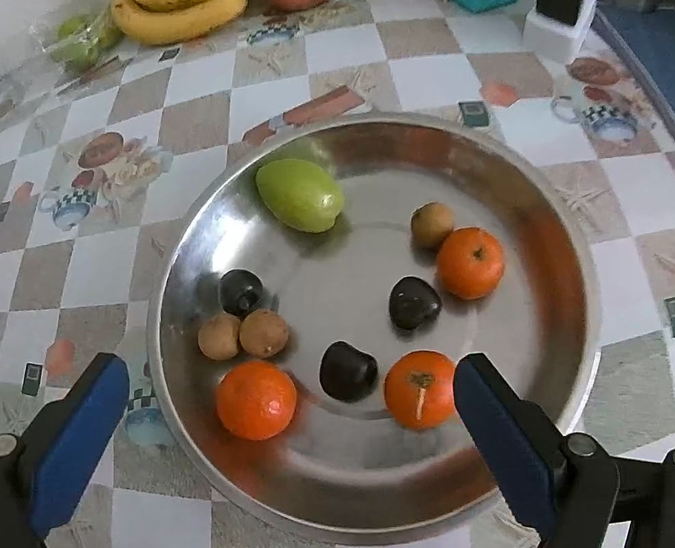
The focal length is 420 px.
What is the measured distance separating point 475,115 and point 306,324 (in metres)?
0.188

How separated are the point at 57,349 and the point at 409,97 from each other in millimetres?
321

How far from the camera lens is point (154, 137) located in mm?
322

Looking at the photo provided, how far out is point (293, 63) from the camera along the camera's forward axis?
32.8 cm

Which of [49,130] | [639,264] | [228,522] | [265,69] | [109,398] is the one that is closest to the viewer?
[109,398]

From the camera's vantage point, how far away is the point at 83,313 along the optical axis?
0.260 m

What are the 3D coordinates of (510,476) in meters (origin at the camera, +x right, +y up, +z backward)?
(0.040, -0.046, -0.081)

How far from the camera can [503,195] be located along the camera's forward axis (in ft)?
0.753

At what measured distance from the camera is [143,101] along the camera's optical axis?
0.342 meters

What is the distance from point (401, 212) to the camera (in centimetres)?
25.4

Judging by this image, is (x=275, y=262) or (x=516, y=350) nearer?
(x=516, y=350)

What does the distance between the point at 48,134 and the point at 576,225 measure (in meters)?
0.487

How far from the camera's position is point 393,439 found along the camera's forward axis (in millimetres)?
202

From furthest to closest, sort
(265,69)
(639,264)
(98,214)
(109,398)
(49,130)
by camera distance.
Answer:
(49,130)
(265,69)
(98,214)
(639,264)
(109,398)

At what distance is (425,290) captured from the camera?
8.31 inches

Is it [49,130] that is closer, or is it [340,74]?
[340,74]

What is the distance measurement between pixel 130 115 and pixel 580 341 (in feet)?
1.300

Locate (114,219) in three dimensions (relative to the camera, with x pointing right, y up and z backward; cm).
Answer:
(-17.3, 4.1, -29.2)

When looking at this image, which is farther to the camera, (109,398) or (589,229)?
(589,229)

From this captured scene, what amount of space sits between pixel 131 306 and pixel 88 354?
0.047 metres

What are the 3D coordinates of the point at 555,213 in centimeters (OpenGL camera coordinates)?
(11.8, 3.0, -20.3)

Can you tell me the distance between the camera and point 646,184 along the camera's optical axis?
0.763 ft

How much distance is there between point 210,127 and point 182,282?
149 mm
